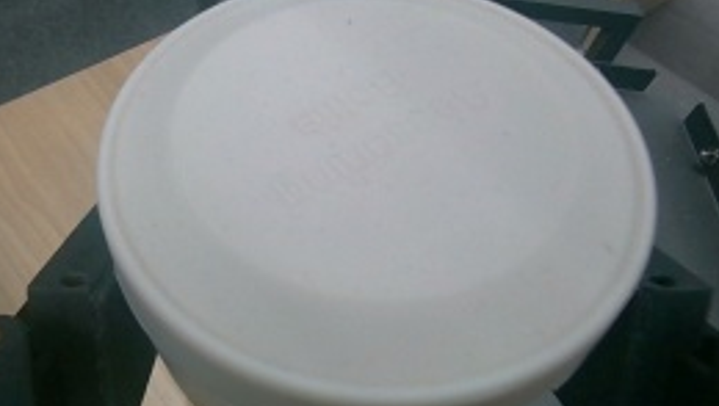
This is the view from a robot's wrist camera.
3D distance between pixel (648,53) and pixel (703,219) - 141 cm
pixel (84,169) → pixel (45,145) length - 4 cm
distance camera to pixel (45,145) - 41 cm
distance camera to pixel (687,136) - 35 cm
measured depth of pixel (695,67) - 155 cm
